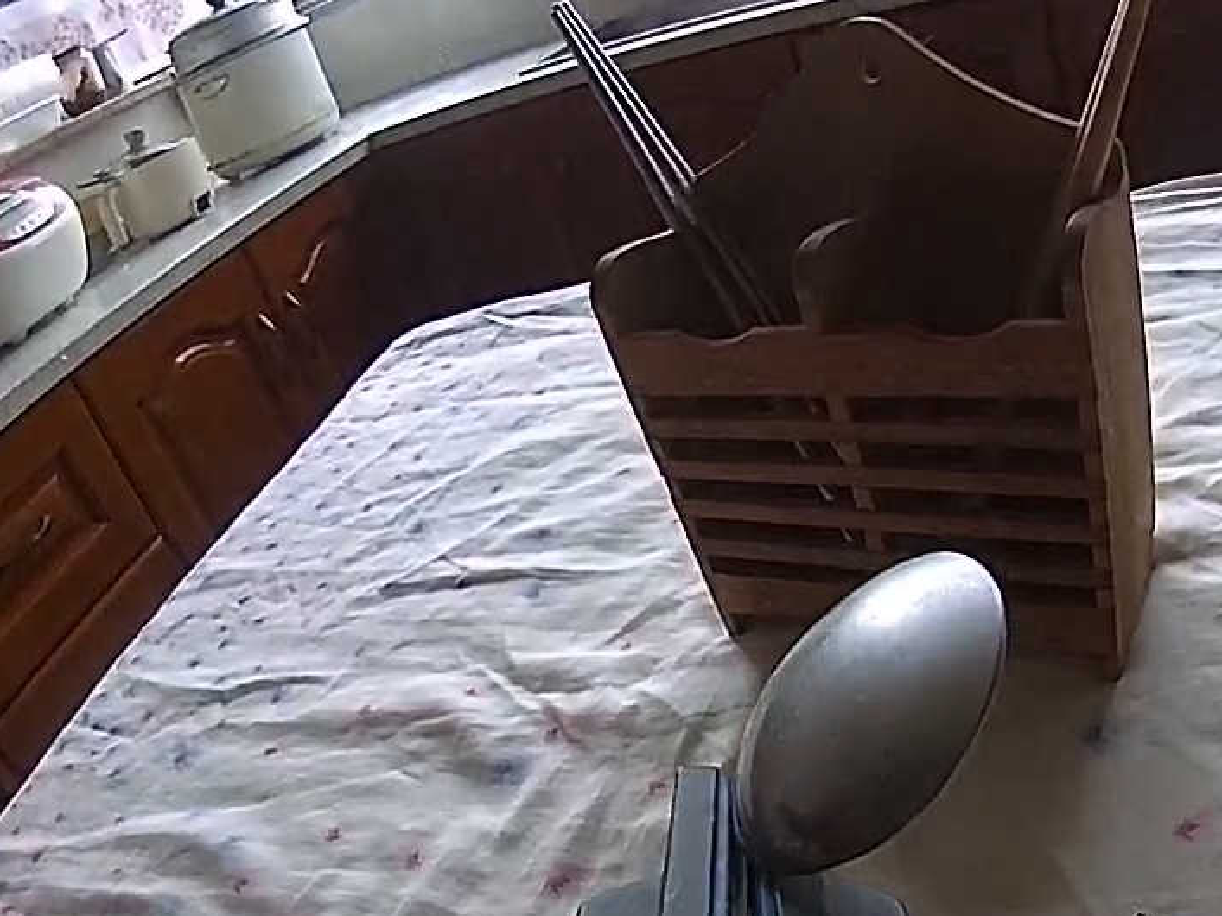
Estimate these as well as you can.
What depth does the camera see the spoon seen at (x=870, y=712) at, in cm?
Around 9.9 centimetres.
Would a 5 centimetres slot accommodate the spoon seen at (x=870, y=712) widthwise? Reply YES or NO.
YES
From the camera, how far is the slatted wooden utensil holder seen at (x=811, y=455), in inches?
I'd estimate 12.2 inches.
